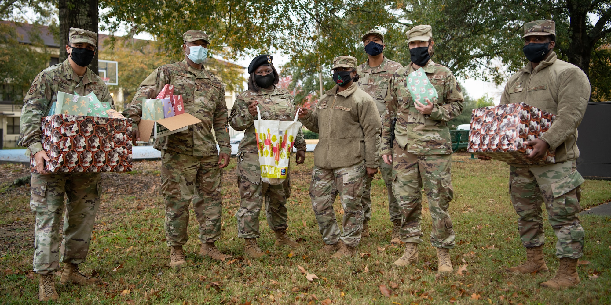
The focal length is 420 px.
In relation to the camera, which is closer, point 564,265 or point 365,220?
point 564,265

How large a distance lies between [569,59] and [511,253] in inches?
546

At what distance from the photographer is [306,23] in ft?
44.6

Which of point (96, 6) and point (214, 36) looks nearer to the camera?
point (96, 6)

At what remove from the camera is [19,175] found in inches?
516

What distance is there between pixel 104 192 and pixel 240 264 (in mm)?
6895

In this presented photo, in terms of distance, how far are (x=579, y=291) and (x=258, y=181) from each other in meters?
3.41

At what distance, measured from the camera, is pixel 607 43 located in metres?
17.2

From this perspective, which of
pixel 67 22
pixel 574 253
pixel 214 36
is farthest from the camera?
pixel 214 36

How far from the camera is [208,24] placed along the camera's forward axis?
512 inches

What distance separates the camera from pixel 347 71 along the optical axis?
16.8 ft

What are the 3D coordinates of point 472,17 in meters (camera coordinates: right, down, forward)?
(6.17, -4.99, 15.57)

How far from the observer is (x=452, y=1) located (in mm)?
15344

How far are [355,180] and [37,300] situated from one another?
11.2ft

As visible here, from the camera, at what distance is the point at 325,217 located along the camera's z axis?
17.0 ft

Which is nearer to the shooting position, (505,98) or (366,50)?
(505,98)

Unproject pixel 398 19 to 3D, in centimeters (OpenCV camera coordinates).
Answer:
(472, -680, 2144)

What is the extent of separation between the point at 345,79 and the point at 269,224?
2159mm

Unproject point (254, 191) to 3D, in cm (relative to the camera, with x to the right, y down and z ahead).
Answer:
(-62, 47, 517)

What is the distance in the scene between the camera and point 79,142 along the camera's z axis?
381 cm

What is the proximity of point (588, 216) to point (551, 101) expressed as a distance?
399cm

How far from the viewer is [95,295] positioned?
4.02 metres

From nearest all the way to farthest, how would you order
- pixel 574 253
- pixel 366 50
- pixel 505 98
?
pixel 574 253
pixel 505 98
pixel 366 50
